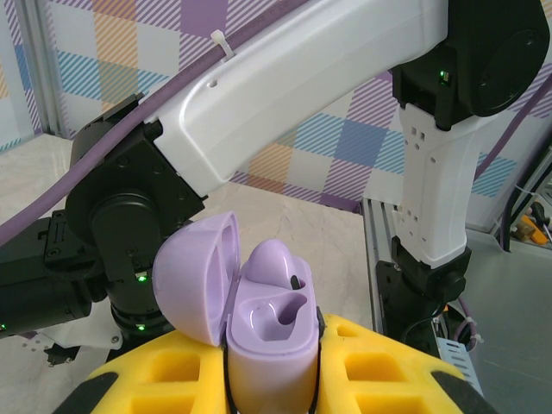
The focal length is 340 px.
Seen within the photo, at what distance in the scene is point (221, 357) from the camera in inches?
2.74

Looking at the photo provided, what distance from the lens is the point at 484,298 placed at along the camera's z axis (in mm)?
555

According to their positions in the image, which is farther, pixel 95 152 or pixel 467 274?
pixel 467 274

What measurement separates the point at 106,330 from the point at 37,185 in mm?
424

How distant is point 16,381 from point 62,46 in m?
0.65

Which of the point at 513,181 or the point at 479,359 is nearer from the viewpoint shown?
the point at 479,359

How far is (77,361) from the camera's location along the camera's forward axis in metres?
0.36

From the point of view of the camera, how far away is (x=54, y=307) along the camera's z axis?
211 millimetres

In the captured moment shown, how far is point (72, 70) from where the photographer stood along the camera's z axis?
0.72 metres

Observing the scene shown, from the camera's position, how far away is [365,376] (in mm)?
67

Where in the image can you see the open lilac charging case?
(269, 341)

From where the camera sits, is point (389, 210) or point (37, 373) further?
point (389, 210)

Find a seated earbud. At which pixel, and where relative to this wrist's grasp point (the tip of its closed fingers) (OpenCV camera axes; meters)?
(280, 263), offset (0.002, -0.021, -0.005)

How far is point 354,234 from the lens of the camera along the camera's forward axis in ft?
2.11

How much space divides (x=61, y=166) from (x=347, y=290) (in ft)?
1.87

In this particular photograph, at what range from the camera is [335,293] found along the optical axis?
50.7 centimetres

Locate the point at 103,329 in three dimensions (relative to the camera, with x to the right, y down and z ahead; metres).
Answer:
(-0.145, 0.105, 0.290)

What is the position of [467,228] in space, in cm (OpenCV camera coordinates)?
(42.9, 4.5, 73.3)

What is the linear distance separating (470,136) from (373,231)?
0.41m
